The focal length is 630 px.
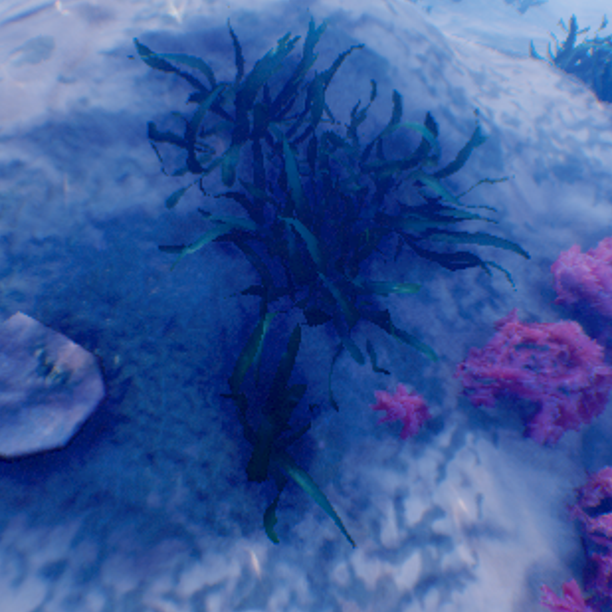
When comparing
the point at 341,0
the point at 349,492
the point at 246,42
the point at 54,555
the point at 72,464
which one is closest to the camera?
the point at 54,555

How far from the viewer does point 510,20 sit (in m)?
13.7

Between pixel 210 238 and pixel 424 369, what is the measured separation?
77.9 inches

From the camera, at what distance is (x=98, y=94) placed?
5.33 m

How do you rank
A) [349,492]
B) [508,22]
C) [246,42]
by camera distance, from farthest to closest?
[508,22] → [246,42] → [349,492]

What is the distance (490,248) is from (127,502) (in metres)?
3.83

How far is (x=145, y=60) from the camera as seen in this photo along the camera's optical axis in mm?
5275

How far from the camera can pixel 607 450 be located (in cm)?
523

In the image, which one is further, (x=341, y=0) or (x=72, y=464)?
(x=341, y=0)

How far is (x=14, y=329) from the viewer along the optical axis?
4.27 meters

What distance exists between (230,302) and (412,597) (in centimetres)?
238

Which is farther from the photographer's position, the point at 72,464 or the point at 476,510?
the point at 476,510

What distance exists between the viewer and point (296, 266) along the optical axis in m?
4.68

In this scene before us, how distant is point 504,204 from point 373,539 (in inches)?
141

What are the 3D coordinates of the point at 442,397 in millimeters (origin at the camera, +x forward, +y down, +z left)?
(4926, 700, -1055)

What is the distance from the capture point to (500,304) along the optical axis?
5616mm

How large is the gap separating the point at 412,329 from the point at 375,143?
1.77 m

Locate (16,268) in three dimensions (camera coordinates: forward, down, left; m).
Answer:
(4.53, -0.27, 2.08)

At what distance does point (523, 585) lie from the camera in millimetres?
4240

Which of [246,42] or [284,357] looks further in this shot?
[246,42]

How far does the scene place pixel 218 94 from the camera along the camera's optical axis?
5.09 meters

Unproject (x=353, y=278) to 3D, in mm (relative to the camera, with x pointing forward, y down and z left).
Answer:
(4864, -218, -362)

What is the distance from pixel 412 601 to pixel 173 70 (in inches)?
177
